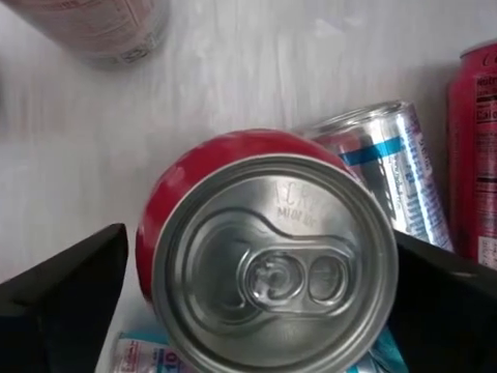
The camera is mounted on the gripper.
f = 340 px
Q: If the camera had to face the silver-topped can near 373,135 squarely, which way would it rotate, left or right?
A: right
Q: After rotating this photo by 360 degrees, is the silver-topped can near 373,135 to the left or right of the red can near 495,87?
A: left
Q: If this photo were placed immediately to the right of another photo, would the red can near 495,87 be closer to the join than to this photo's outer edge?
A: no
